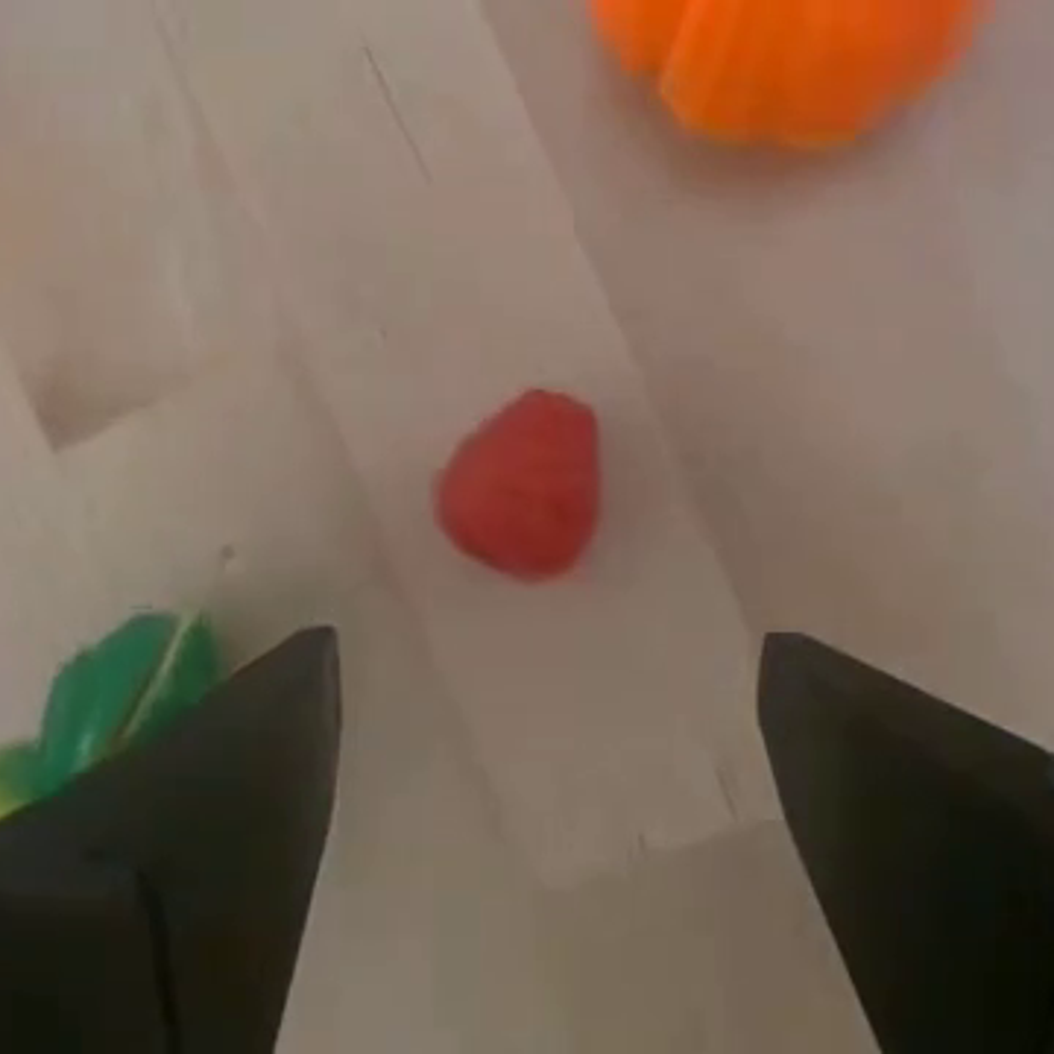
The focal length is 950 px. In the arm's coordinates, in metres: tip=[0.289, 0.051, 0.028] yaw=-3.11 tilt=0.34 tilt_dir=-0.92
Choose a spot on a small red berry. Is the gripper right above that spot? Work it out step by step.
Small red berry: at (519, 481)
Going straight down, the gripper lands at: (597, 614)
Gap right in the image ≈ -0.010 m
Gap up in the image ≈ 0.021 m
Image right, in the arm's axes = (cos(yaw), sin(yaw)) = (cos(-3.11), sin(-3.11)) = (-1.000, -0.032)
Image up, in the arm's axes = (-sin(yaw), cos(yaw)) = (0.032, -1.000)
Move = gap right × image right + gap up × image up = -0.010 × (-1.000, -0.032) + 0.021 × (0.032, -1.000) = (0.011, -0.021) m
Goal = tip + move = (0.289, 0.051) + (0.011, -0.021) = (0.300, 0.030) m
Length of the move = √(0.011² + (-0.021)²) = 0.024 m
Lined up (within 0.02 m)? 0.024 ≥ 0.02, so no
